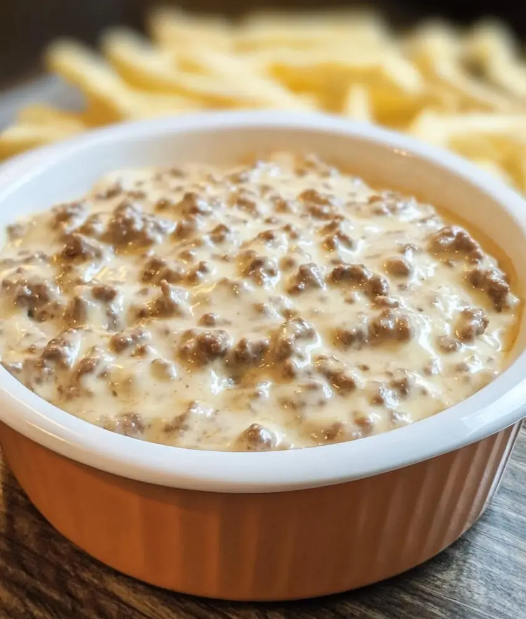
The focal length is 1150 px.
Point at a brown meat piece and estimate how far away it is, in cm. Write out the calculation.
Location: (134, 227)
Opposite edges: (106, 225), (169, 229)
Apparent span = sqrt((169 - 106)^2 + (229 - 225)^2) = 63 px
Physical span ≈ 1.7 cm
Distance from the camera = focal length * physical span / apparent span = 1150 * 1.7 / 63 = 31.0 cm
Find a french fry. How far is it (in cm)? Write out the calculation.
Location: (167, 73)
Opposite edges: (101, 44), (263, 105)
Apparent span = sqrt((263 - 101)^2 + (105 - 44)^2) = 173 px
Physical span ≈ 6.1 cm
Distance from the camera = focal length * physical span / apparent span = 1150 * 6.1 / 173 = 40.5 cm
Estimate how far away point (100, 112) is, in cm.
39.8
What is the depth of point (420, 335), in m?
0.28
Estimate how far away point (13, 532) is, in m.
0.28
